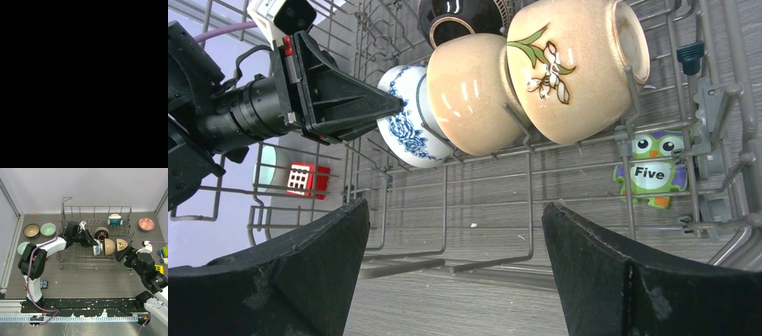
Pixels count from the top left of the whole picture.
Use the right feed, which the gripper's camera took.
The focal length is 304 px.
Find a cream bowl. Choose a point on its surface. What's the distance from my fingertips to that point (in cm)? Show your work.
Where the fingertips would meet: pixel (455, 208), depth ≈ 14.9 cm
Cream bowl: pixel (469, 91), depth ≈ 24.3 cm
Forward = object depth − fingertip depth = 24.3 − 14.9 = 9.4 cm
Right of the fingertips ≈ 1.0 cm
Down from the fingertips ≈ -8.2 cm
Straight-line distance = √(forward² + right² + down²) = √(9.4² + 1.0² + (-8.2)²) = 12.5 cm
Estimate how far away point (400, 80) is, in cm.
30.2
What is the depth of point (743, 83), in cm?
12.5
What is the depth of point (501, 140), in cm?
26.8
